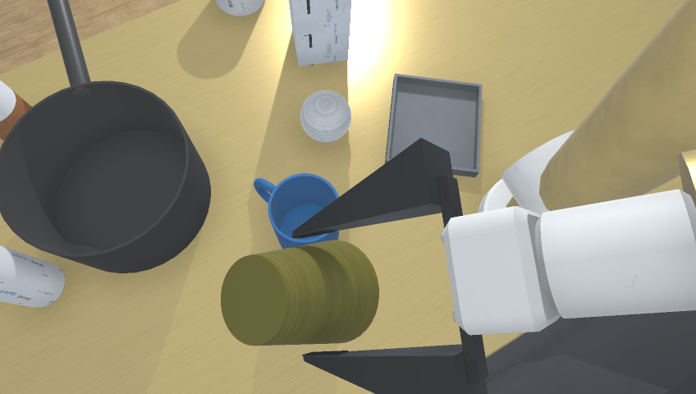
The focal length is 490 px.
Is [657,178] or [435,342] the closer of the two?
[657,178]

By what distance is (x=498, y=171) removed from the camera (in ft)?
2.14

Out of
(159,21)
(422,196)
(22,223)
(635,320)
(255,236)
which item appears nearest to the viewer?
(422,196)

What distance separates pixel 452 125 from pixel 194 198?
0.35 m

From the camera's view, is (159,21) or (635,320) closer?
(635,320)

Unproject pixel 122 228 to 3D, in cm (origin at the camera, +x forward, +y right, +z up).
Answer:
(60.4, -28.0, -3.9)

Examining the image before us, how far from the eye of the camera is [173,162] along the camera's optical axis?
63.4 centimetres

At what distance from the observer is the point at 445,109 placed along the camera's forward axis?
67.5 cm

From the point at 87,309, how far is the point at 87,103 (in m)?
0.24

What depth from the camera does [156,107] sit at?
56.9 centimetres

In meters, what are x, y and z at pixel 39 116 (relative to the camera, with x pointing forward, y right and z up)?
(0.542, -0.344, 0.090)

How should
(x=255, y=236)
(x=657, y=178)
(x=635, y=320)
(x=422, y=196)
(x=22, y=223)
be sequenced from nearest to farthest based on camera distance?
(x=422, y=196)
(x=657, y=178)
(x=635, y=320)
(x=22, y=223)
(x=255, y=236)

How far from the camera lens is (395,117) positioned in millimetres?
668

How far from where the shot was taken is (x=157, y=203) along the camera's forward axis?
616 mm

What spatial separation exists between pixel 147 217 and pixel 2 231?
177mm

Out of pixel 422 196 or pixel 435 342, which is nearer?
pixel 422 196

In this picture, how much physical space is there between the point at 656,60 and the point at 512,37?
1.679 ft

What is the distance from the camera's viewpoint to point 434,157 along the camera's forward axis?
0.785ft

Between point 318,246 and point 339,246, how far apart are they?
0.02 meters

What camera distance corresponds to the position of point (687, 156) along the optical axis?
0.574ft

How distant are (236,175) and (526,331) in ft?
1.65

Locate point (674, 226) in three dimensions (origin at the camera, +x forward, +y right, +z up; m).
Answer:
(0.170, 0.114, -0.010)

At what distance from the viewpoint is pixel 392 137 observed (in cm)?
65.8
